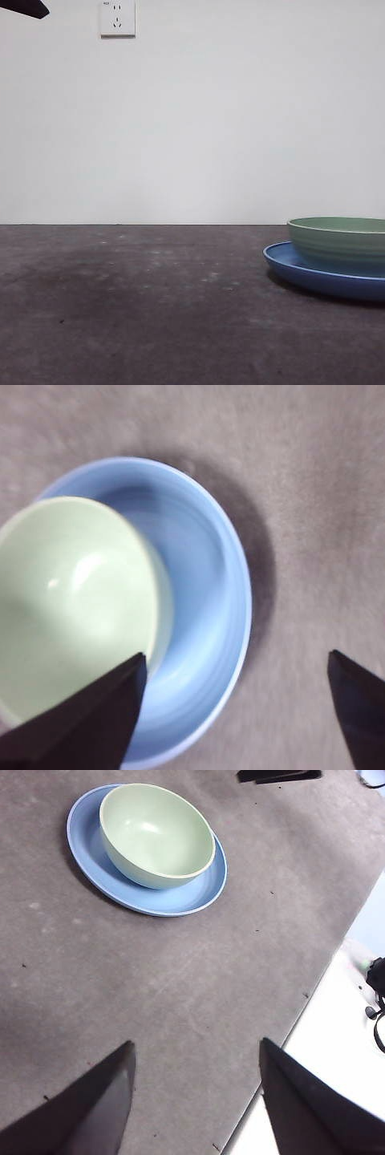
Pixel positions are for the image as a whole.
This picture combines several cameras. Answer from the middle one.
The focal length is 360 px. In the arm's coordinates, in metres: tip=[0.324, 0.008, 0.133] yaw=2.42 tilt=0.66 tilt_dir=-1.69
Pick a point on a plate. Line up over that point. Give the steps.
Plate: at (206, 586)
Going straight down, the gripper lands at: (306, 652)
Offset right in the picture ~ -0.064 m
Offset up in the picture ~ 0.041 m
Picture right, in the arm's axes = (cos(yaw), sin(yaw)) = (cos(2.42), sin(2.42)) = (-0.751, 0.661)
Picture up, in the arm's axes = (-sin(yaw), cos(yaw)) = (-0.661, -0.751)
Move = offset right * picture right + offset up * picture up = -0.064 * (-0.751, 0.661) + 0.041 * (-0.661, -0.751) = (0.021, -0.073) m
New position = tip + move = (0.324, 0.008) + (0.021, -0.073) = (0.345, -0.065) m
Distance to move = sqrt(0.021**2 + (-0.073)**2) = 0.076 m
Lined up already (within 0.02 m)? 0.076 >= 0.02, so no
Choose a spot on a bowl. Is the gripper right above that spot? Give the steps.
Bowl: at (61, 602)
Going straight down, the gripper lands at: (306, 652)
Offset right in the picture ~ -0.179 m
Offset up in the picture ~ 0.031 m
Picture right, in the arm's axes = (cos(yaw), sin(yaw)) = (cos(2.42), sin(2.42)) = (-0.751, 0.661)
Picture up, in the arm's axes = (-sin(yaw), cos(yaw)) = (-0.661, -0.751)
Move = offset right * picture right + offset up * picture up = -0.179 * (-0.751, 0.661) + 0.031 * (-0.661, -0.751) = (0.114, -0.142) m
New position = tip + move = (0.324, 0.008) + (0.114, -0.142) = (0.438, -0.134) m
Distance to move = sqrt(0.114**2 + (-0.142)**2) = 0.182 m
Lined up (within 0.02 m)? 0.182 >= 0.02, so no
